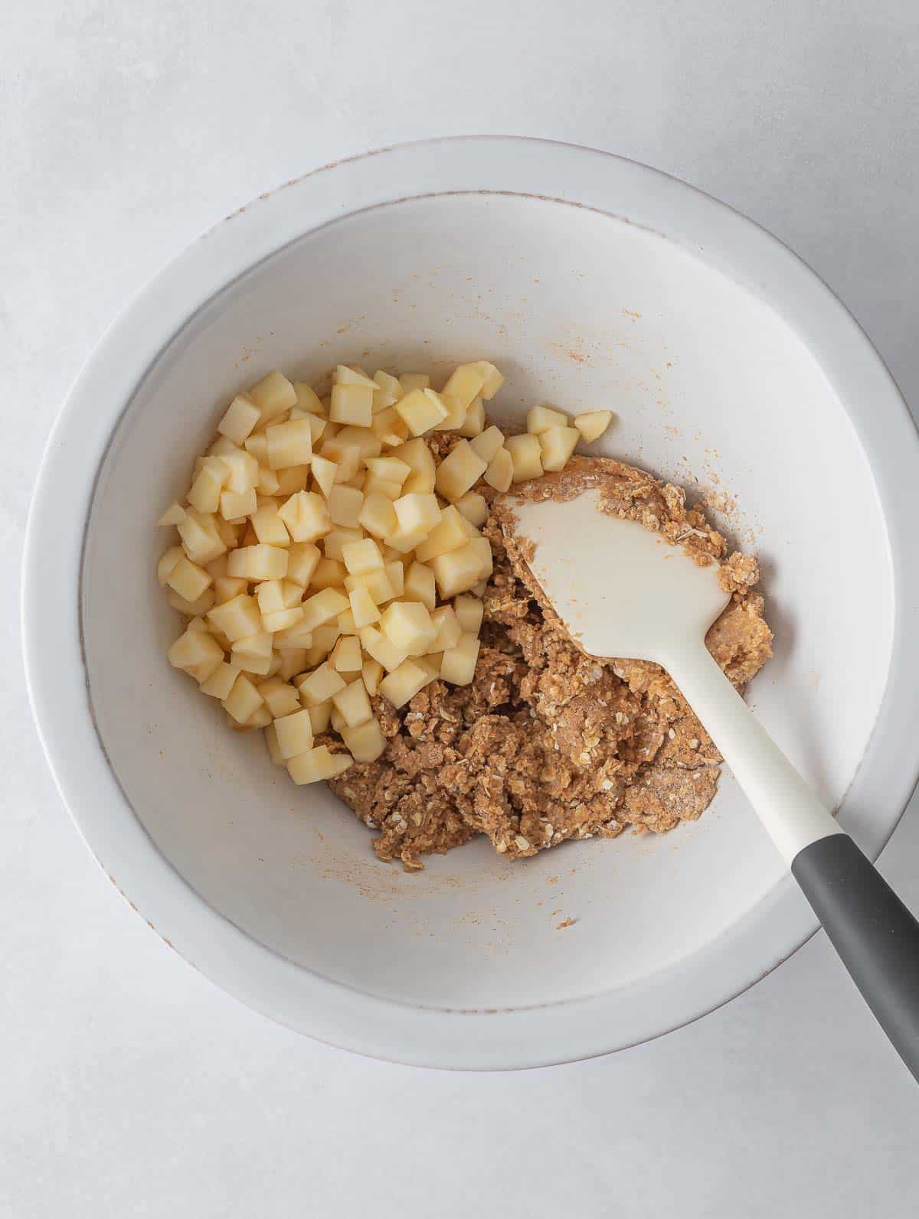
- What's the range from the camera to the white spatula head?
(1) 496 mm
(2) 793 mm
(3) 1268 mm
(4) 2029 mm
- (1) 496 mm
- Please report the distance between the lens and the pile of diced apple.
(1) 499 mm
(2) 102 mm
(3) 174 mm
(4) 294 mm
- (1) 499 mm
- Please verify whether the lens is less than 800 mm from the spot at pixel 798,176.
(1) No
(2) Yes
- (2) Yes
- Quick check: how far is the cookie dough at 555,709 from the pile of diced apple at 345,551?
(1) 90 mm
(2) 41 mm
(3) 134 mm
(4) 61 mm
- (1) 90 mm
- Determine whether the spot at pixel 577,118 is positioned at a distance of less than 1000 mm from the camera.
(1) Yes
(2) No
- (1) Yes
